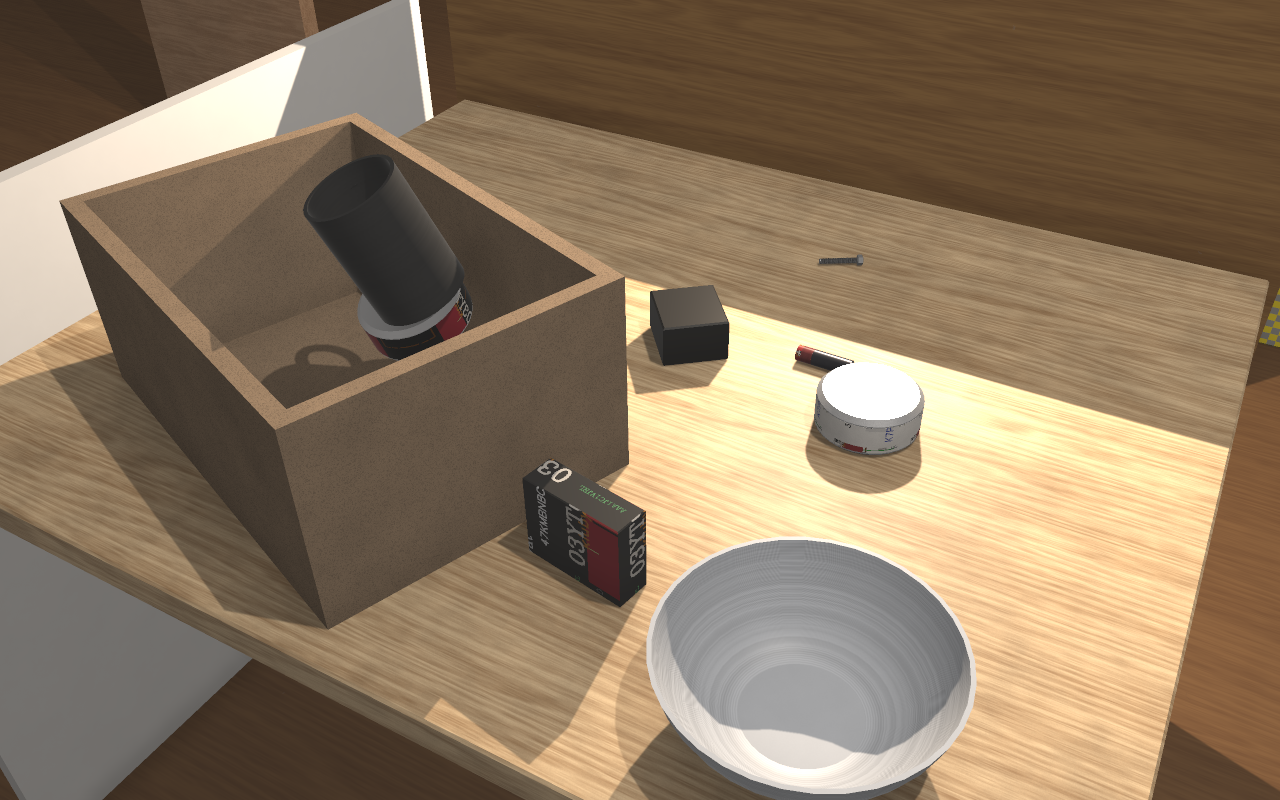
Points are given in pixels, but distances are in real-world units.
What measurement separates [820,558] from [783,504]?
119mm

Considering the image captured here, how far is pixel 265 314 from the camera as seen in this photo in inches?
40.48

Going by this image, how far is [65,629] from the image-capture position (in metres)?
1.239

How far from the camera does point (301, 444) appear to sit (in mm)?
661

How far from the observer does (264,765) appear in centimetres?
140.1

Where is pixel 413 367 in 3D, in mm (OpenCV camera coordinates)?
(-140, -20, 691)

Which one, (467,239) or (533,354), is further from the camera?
(467,239)

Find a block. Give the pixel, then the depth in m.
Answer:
(689, 325), 0.963 m

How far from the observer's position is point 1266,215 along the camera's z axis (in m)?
1.056

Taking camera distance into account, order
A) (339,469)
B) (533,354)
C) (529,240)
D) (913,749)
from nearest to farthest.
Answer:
(913,749) → (339,469) → (533,354) → (529,240)

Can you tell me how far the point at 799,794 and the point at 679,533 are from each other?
0.266 m

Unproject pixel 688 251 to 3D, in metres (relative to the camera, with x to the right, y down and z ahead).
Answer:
(0.049, -0.151, 1.144)

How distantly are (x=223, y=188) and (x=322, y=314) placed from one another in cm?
15.4

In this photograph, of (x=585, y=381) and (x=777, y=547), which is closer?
(x=777, y=547)

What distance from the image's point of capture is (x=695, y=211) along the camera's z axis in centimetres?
121.3

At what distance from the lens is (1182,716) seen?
1445 mm

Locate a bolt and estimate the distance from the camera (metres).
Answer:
(842, 260), 1.115 metres

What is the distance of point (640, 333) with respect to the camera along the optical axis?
1025 mm

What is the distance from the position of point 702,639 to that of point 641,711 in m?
0.058
